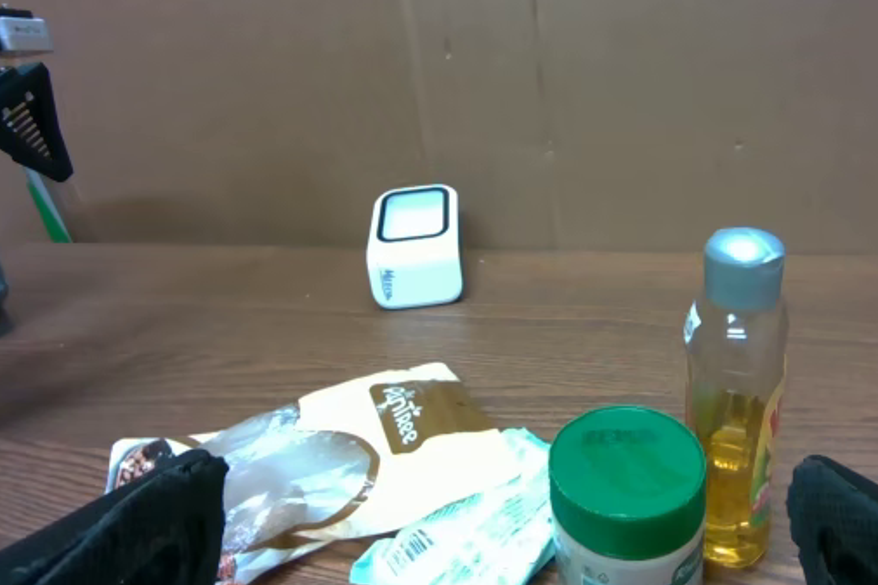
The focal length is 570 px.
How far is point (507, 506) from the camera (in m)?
0.28
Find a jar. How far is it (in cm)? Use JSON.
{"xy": [627, 466], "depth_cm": 22.8}
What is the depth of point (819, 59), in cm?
50.1
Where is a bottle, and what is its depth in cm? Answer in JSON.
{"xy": [736, 328], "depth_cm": 22.8}
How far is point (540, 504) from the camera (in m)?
0.28
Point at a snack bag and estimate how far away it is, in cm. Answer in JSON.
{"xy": [349, 460], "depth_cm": 32.2}
